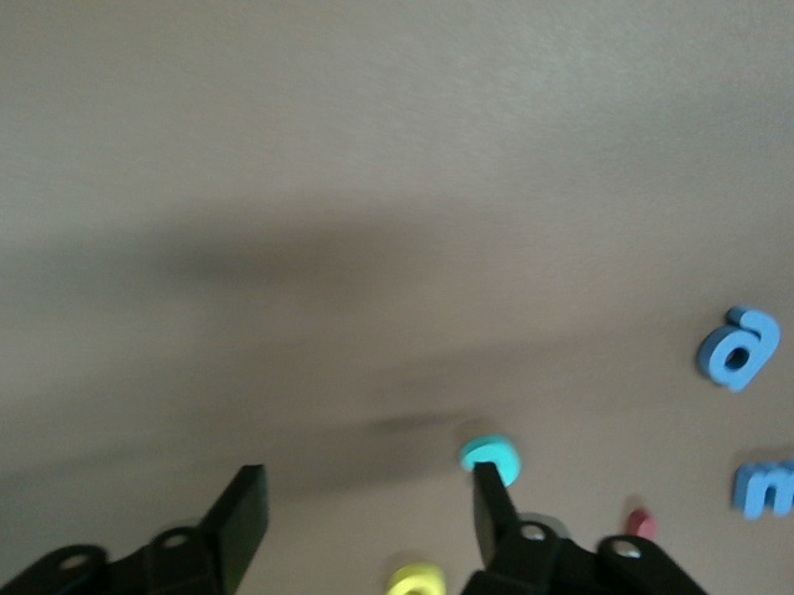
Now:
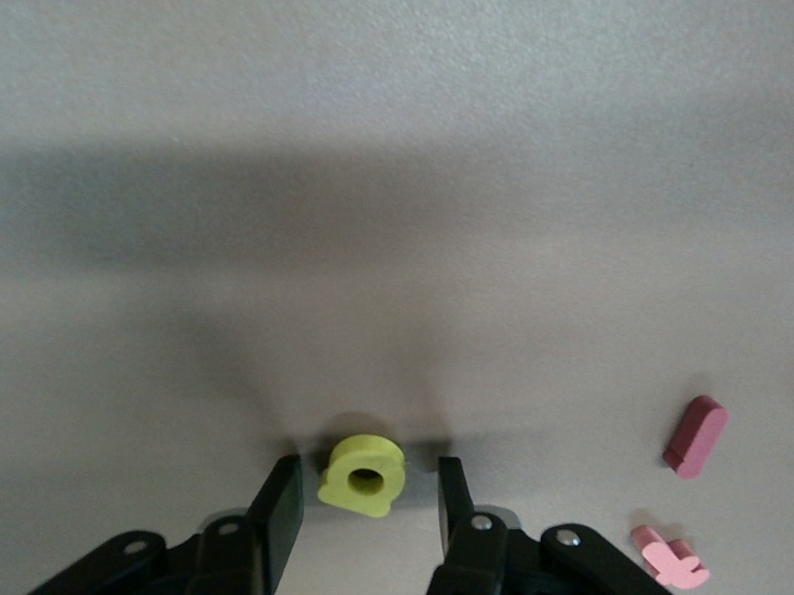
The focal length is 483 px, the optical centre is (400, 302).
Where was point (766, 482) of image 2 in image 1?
[704, 561]
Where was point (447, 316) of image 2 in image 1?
[452, 486]
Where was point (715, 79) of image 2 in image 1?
[589, 332]
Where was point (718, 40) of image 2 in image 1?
[585, 313]
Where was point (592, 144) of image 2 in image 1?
[522, 378]
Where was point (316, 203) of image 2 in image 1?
[363, 436]
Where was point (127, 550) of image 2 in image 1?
on the gripper
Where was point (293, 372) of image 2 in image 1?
[360, 532]
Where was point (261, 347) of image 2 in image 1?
[339, 520]
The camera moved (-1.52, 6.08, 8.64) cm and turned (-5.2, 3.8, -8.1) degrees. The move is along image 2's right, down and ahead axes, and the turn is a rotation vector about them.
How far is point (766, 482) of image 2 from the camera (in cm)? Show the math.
Same point in image 1: (704, 561)
Lens distortion: small
With the camera's turn undone = (704, 561) rotated by (5.2, -3.8, 8.1) degrees = (616, 534)
Disparity in x = 616 - 766 = -150 px
Pixels from centre = 616 - 400 = 216 px
Depth = (focal length · move right - pixels from centre · move ahead) / disparity = (483 · (-1.52) - 216 · 8.64) / (-150) = (-734.16 - 1866.24) / (-150) = -2600.4 / (-150) = 17.3 cm
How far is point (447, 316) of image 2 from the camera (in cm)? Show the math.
Same point in image 1: (452, 486)
Lens distortion: small
With the camera's turn undone = (452, 486) rotated by (5.2, -3.8, 8.1) degrees = (396, 440)
Disparity in y = 440 - 316 = 124 px
Pixels from centre = 440 - 302 = 138 px
Depth = (focal length · move down - pixels from centre · move ahead) / disparity = (483 · 6.08 - 138 · 8.64) / 124 = (2936.64 - 1192.32) / 124 = 1744.32 / 124 = 14.1 cm
